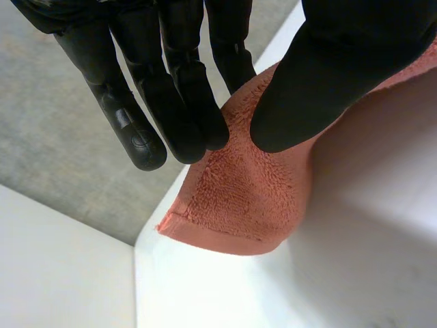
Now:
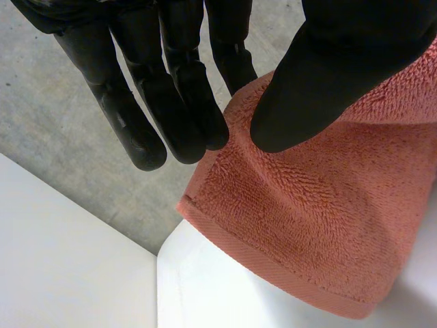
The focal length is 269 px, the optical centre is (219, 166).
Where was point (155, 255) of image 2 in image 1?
[132, 246]
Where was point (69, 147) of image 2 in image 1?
[30, 151]
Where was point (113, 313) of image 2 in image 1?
[91, 302]
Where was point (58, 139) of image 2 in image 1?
[17, 144]
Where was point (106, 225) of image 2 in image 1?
[79, 223]
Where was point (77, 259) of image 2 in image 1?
[50, 257]
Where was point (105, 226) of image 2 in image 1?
[78, 224]
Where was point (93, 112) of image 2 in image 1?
[50, 113]
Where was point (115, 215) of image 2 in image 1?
[88, 213]
